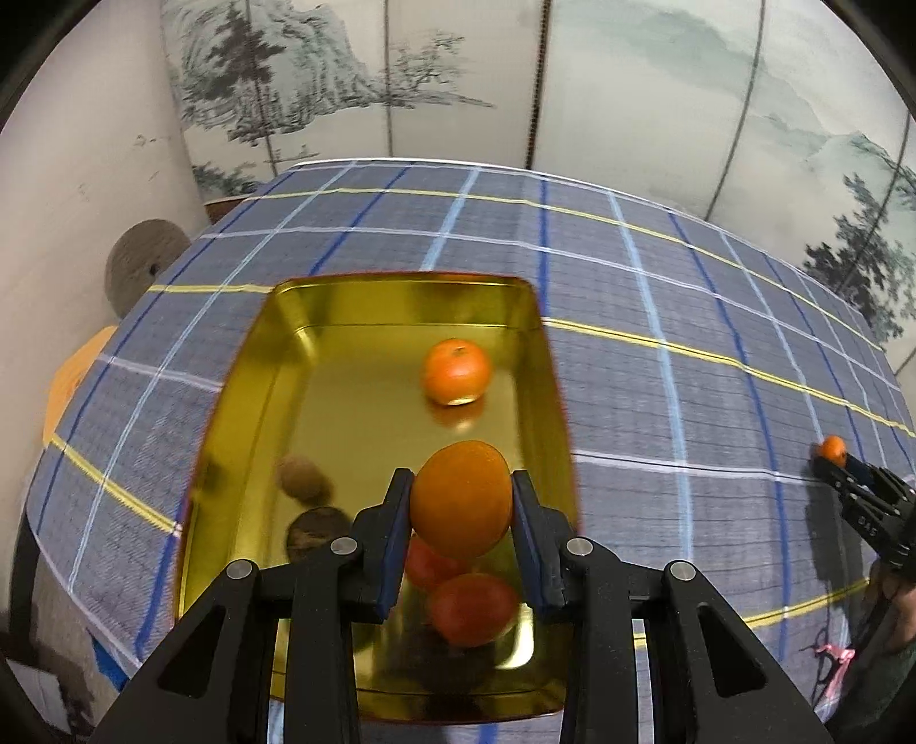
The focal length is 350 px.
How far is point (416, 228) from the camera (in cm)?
34.5
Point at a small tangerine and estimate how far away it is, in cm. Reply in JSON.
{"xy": [457, 371], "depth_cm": 19.6}
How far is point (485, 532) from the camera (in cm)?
9.7
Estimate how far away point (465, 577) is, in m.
0.13
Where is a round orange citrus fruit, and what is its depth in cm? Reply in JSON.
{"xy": [461, 499], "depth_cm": 9.8}
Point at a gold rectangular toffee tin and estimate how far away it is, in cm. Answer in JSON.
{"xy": [395, 304], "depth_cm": 23.5}
